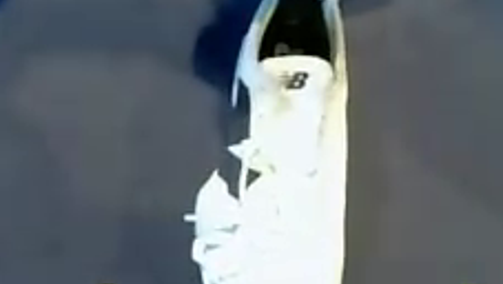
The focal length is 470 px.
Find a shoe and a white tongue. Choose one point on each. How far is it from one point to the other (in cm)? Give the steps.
Shoe: at (267, 254), depth ≈ 28.2 cm
White tongue: at (295, 72), depth ≈ 30.6 cm
Difference across the image ≈ 11.6 cm
Depth difference = 30.6 − 28.2 = 2.4 cm
Distance = √(difference across the image² + depth difference²) = √(11.6² + 2.4²) = 11.8 cm
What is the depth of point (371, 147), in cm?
40.2
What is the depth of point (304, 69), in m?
0.306
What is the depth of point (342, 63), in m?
0.330
